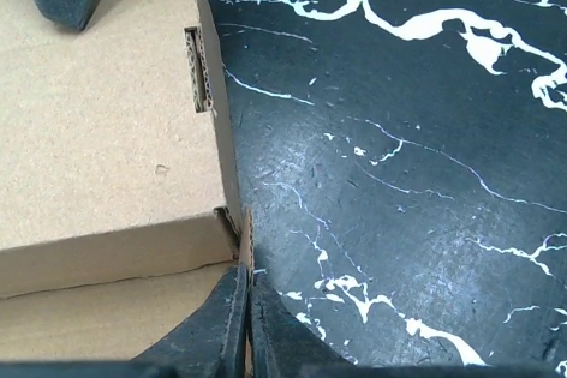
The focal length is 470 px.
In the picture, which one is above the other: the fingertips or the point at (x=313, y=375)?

the fingertips

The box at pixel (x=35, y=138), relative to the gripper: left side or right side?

left

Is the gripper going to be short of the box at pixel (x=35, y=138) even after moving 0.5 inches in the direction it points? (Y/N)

Y

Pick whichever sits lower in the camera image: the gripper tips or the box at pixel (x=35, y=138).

the gripper tips

